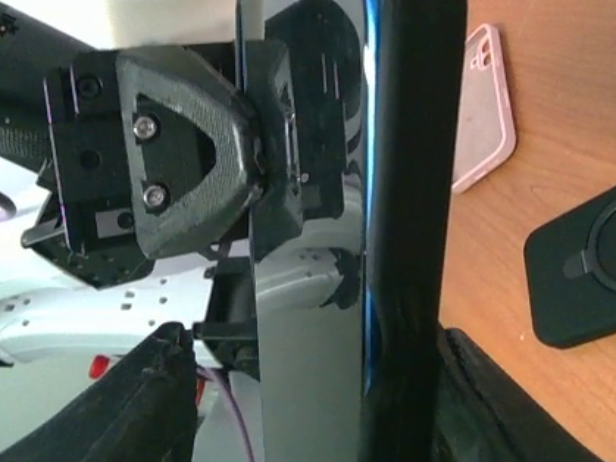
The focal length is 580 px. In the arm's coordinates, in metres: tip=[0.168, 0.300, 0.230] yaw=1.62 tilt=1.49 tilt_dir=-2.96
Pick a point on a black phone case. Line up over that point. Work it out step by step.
Black phone case: at (416, 169)
Spot straight below the gripper: (328, 351)
Error right in the image ~ 0.040 m
Error up in the image ~ -0.002 m
Image right, in the arm's axes = (cos(yaw), sin(yaw)) = (cos(1.62), sin(1.62)) = (-0.049, 0.999)
Image up, in the arm's axes = (-sin(yaw), cos(yaw)) = (-0.999, -0.049)
Move = error right * image right + error up * image up = 0.040 * (-0.049, 0.999) + (-0.002) * (-0.999, -0.049) = (0.000, 0.040) m
Target = tip + move = (0.168, 0.300) + (0.000, 0.040) = (0.168, 0.340) m
Distance to move = sqrt(0.000**2 + 0.040**2) = 0.040 m
Lined up to begin with (within 0.02 m)? 0.040 >= 0.02, so no
